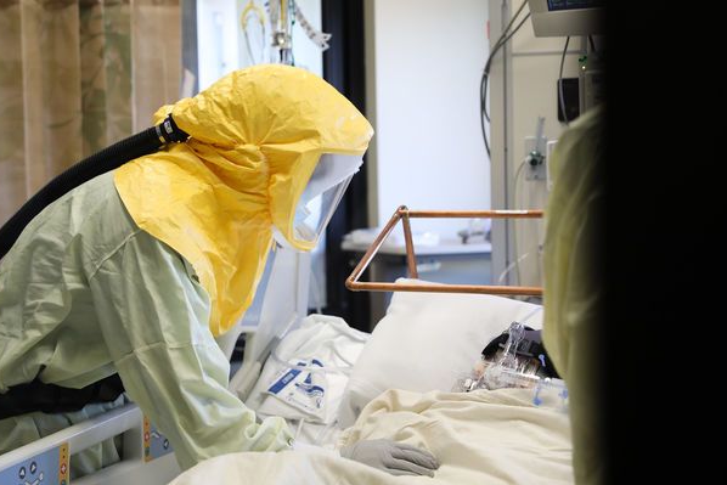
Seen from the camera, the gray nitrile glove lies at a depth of 1.96m.
